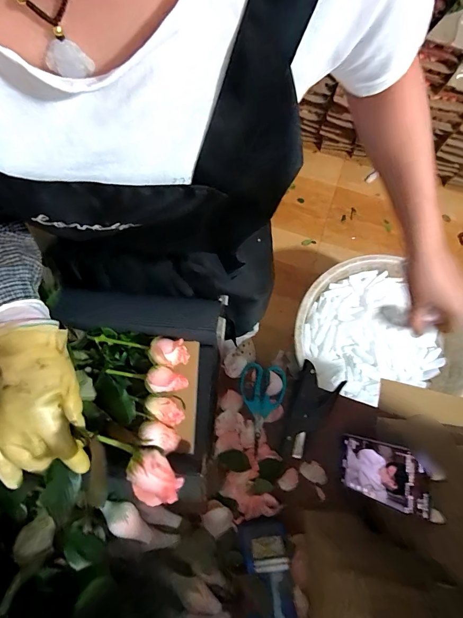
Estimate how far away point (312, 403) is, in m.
0.54
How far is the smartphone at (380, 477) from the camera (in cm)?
46.9
